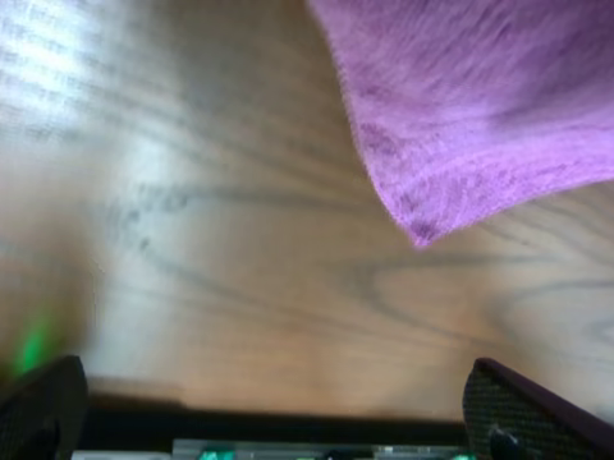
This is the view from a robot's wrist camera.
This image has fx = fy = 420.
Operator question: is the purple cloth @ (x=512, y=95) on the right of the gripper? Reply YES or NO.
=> YES.
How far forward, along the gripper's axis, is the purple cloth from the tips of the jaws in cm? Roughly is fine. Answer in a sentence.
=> The gripper's remaining advance to be level with the purple cloth is 7 centimetres.
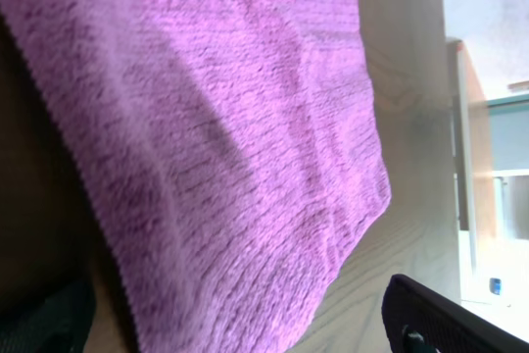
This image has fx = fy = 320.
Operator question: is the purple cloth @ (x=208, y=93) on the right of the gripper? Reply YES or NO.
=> NO.
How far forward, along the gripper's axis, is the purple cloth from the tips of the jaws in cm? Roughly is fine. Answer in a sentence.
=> The gripper's remaining advance to be level with the purple cloth is 7 centimetres.
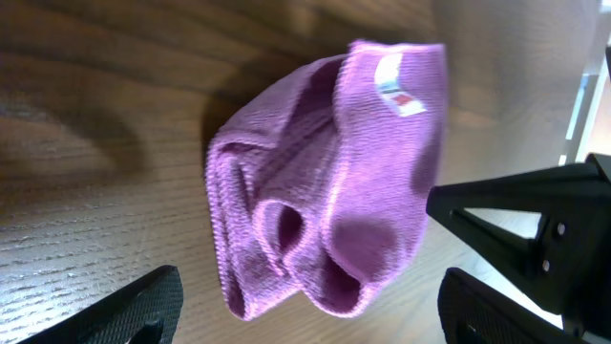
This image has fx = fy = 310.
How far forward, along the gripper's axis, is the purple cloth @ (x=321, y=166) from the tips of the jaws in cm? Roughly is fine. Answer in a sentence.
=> The gripper's remaining advance to be level with the purple cloth is 5 centimetres.
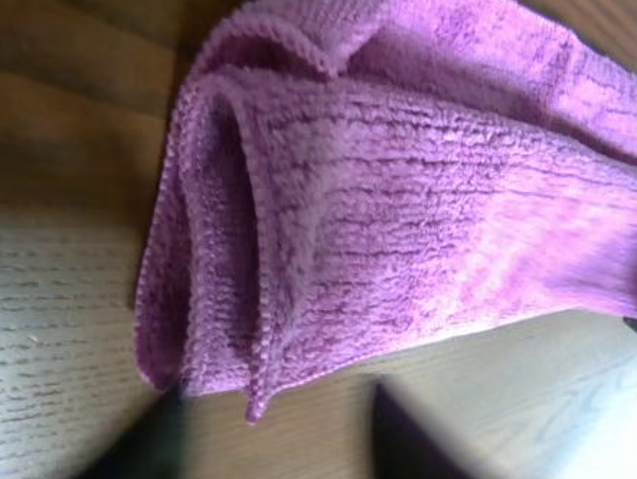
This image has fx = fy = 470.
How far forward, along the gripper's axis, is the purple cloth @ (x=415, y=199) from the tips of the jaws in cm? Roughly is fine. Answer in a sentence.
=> The gripper's remaining advance to be level with the purple cloth is 4 centimetres.
